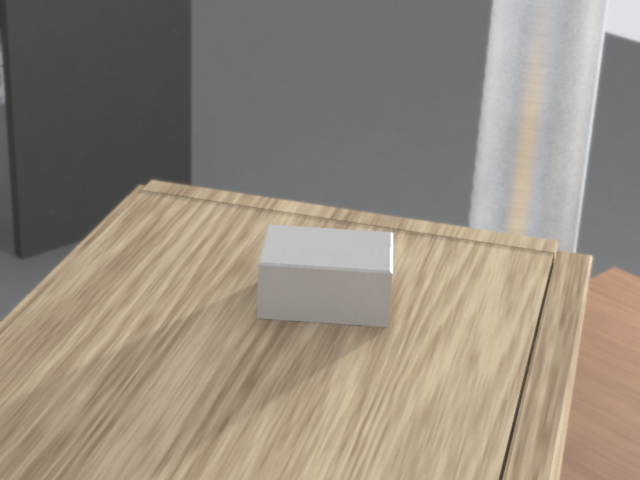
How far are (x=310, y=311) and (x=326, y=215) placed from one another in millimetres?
89

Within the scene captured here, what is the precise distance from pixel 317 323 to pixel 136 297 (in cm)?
6.6

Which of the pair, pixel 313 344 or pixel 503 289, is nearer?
pixel 313 344

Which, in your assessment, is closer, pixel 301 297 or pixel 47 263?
pixel 301 297

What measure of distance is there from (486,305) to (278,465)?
0.125 meters

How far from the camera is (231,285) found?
47.8cm

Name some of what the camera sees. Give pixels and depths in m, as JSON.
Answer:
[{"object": "block", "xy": [325, 276], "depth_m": 0.446}]

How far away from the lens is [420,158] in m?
4.389

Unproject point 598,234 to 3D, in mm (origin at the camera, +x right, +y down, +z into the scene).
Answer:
(831, -16, 3909)

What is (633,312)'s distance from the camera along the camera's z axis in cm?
155.1

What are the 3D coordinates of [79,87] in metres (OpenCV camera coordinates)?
(-0.648, -0.411, 3.526)

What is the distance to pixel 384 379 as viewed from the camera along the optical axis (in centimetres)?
42.4

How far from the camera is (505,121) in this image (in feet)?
2.635

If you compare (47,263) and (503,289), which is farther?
(47,263)

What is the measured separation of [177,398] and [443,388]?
8.5cm

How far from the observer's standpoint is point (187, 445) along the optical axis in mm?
386

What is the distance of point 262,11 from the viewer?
19.292 ft

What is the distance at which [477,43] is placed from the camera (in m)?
5.585
